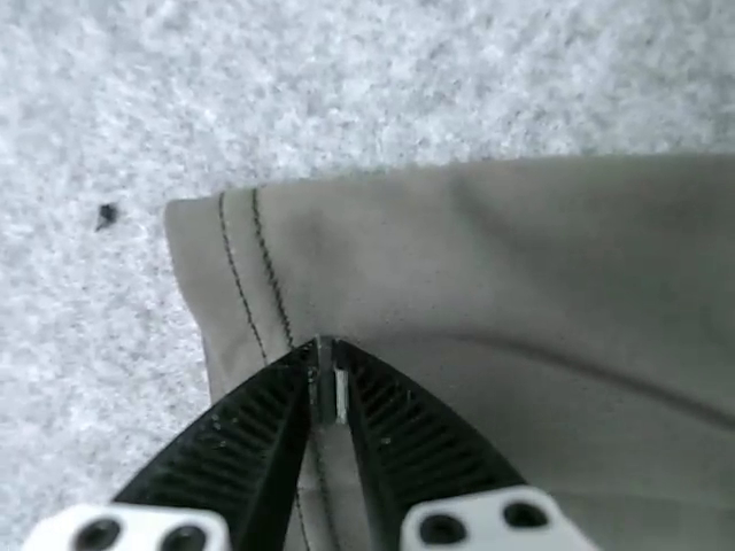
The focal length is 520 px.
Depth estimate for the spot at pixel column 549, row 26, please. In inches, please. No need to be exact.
4 inches, roughly.
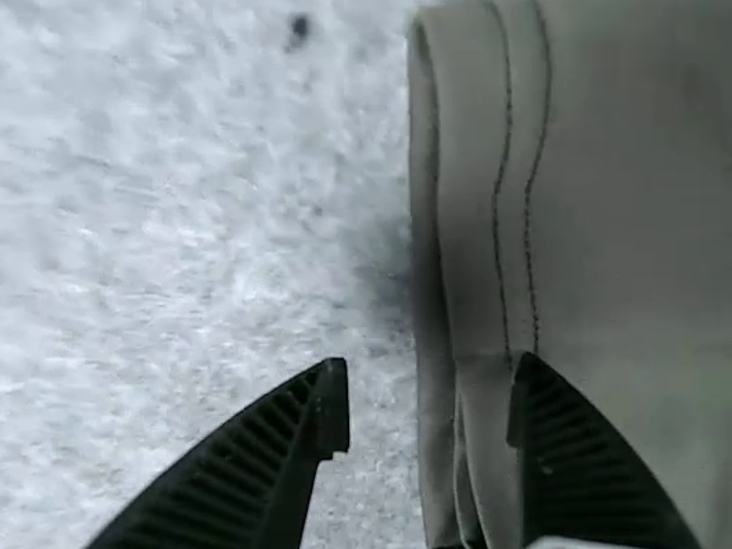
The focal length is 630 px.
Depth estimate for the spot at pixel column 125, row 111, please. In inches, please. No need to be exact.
5 inches, roughly.
